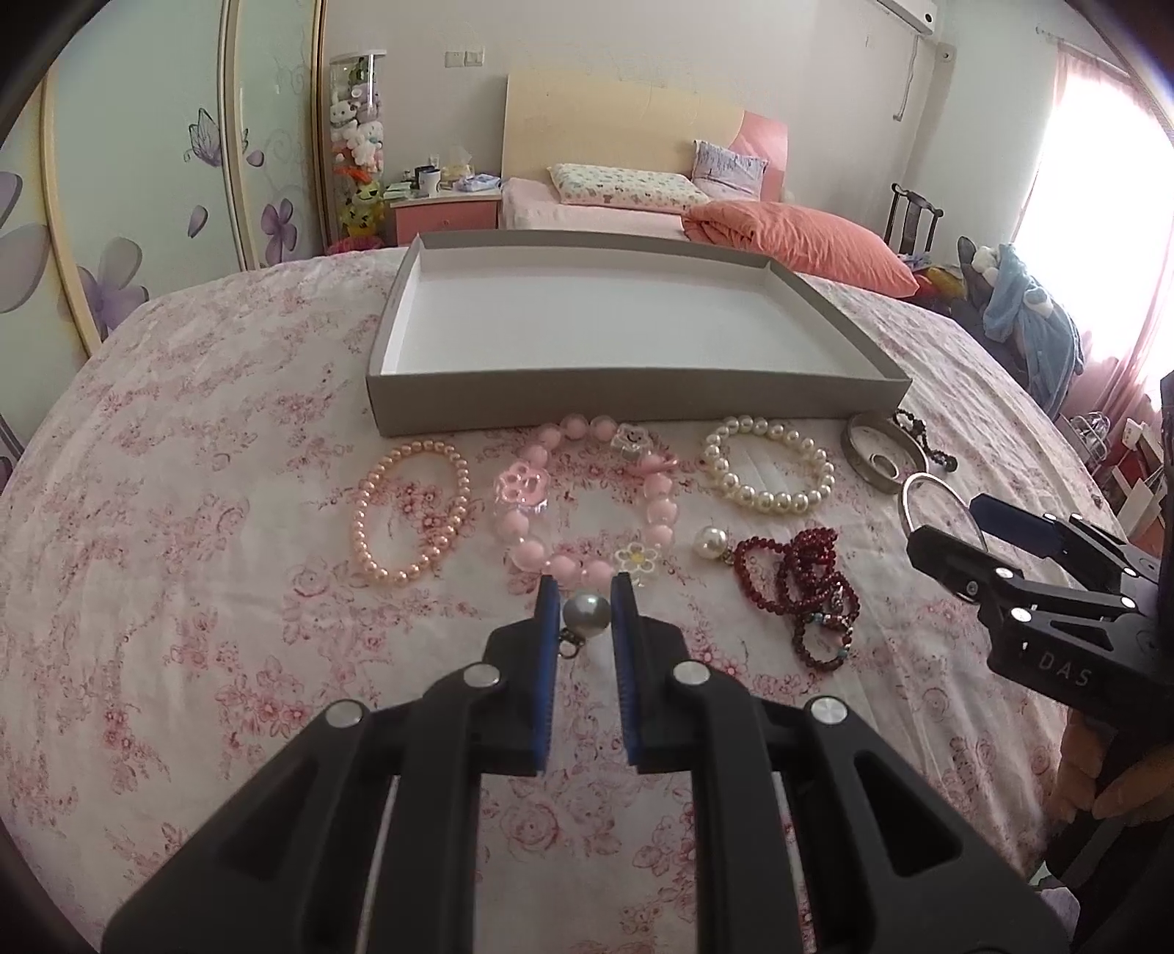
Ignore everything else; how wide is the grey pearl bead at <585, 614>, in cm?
approx. 1.3cm

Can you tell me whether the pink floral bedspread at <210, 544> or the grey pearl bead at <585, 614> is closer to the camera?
the grey pearl bead

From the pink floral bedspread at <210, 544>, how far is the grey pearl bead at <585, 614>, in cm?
approx. 16.2cm

